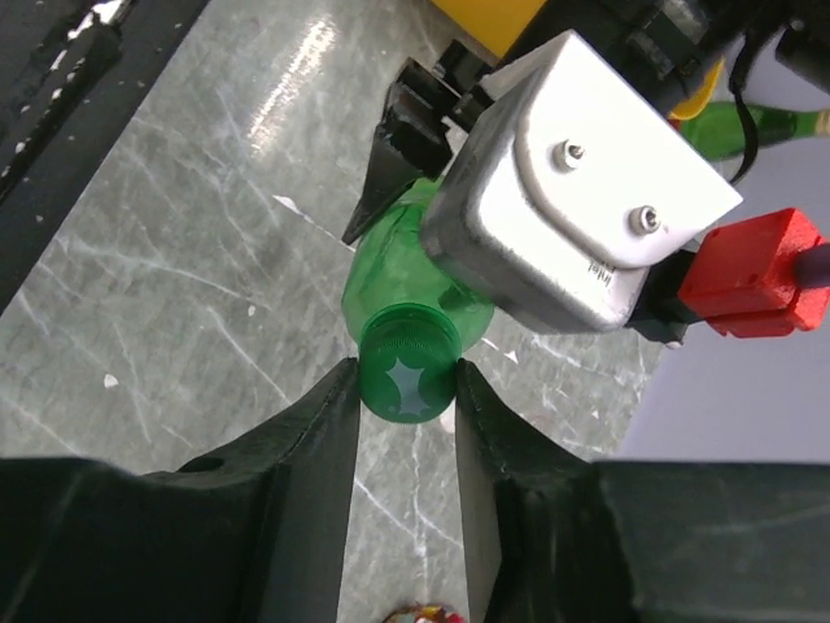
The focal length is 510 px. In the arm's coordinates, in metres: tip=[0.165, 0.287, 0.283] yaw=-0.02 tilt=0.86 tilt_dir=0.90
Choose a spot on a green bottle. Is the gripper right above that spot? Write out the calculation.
Green bottle: at (413, 318)
Going straight down, the gripper lands at: (406, 371)
Gap right in the picture ≈ 0.005 m
Gap up in the picture ≈ 0.015 m
Picture right, in the arm's axes = (cos(yaw), sin(yaw)) = (cos(-0.02), sin(-0.02)) = (1.000, -0.020)
Picture up, in the arm's axes = (-sin(yaw), cos(yaw)) = (0.020, 1.000)
Move = gap right × picture right + gap up × picture up = 0.005 × (1.000, -0.020) + 0.015 × (0.020, 1.000) = (0.005, 0.015) m
Goal = tip + move = (0.165, 0.287) + (0.005, 0.015) = (0.170, 0.302) m
Length of the move = √(0.005² + 0.015²) = 0.016 m
Lined up (within 0.02 m)? 0.016 < 0.02, so yes
